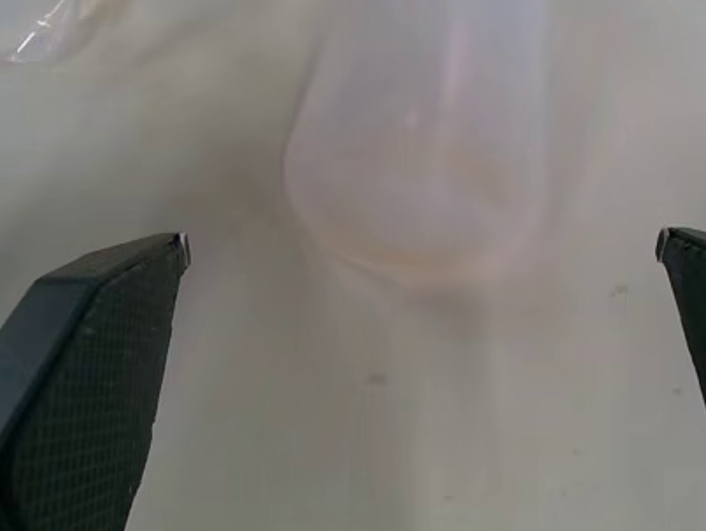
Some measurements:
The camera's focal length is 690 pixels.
Of point column 486, row 453 and point column 508, row 330, nearest the camera position is point column 486, row 453.
From where the picture was taken, point column 338, row 312 is about 8.3 in away.
Point column 508, row 330 and point column 69, row 463 are 6.3 in apart.
The camera is separated from point column 74, row 333 by 2.7 in.
